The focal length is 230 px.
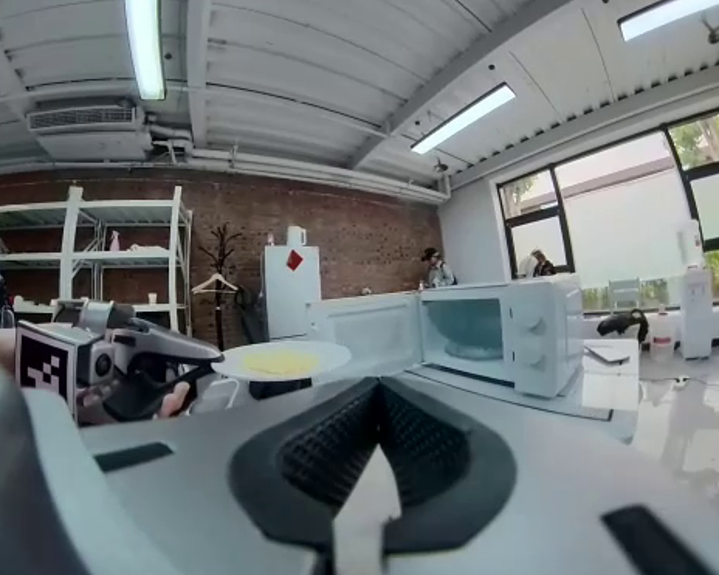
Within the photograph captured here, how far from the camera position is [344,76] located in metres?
1.464

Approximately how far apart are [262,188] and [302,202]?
0.499 meters

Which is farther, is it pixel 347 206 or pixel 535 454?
pixel 347 206

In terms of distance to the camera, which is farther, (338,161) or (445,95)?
(338,161)

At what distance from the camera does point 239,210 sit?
2.316 metres

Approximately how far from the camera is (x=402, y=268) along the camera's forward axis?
330.5cm

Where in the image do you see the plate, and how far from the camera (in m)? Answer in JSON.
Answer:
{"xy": [287, 360], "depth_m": 0.242}

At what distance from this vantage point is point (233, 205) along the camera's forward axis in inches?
89.90

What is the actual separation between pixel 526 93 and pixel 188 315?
3.891 metres

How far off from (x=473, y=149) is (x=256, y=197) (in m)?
2.787

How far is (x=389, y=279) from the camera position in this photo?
3203 mm

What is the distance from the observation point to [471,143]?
2407mm

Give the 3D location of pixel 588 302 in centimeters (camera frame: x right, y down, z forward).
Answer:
(270.8, 26.0, 206.8)

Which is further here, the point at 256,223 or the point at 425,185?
the point at 425,185

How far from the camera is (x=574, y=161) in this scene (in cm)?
195.9

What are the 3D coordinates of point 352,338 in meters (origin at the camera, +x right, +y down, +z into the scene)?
(-0.019, 0.135, 0.612)

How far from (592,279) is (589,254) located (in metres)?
0.301

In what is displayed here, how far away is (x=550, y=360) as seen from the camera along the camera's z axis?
1.121ft
